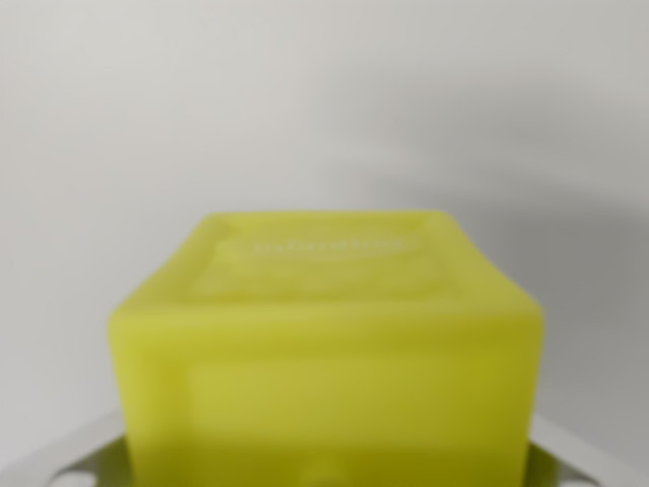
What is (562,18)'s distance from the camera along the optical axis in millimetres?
239

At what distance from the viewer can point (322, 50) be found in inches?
9.52

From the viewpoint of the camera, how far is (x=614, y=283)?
0.275m

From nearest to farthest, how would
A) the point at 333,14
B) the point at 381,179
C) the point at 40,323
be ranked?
the point at 333,14 → the point at 381,179 → the point at 40,323

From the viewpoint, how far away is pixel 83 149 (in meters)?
0.254

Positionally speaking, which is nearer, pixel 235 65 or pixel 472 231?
pixel 235 65

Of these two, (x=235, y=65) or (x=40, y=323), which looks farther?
(x=40, y=323)

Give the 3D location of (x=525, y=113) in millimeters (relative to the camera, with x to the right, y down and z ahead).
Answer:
(94, -64, 250)

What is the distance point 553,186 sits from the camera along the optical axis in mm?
260

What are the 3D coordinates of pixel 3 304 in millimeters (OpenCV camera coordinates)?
(-176, 32, 276)

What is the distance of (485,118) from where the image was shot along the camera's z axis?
25.1cm

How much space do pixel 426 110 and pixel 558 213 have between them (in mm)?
87

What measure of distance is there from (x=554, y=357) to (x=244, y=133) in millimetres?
206

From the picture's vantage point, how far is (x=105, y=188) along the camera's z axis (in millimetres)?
259

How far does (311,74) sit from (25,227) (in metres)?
0.165

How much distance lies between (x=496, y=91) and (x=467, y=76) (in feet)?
0.052

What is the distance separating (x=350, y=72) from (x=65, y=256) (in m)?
0.173

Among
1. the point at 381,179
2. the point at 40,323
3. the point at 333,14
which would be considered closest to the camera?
the point at 333,14

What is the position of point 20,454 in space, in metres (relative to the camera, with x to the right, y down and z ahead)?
(-0.182, 0.122, 0.302)

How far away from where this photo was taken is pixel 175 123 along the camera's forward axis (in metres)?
0.251

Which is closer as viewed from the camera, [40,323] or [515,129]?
[515,129]

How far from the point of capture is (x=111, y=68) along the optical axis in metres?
0.244

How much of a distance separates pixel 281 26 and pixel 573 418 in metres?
0.264
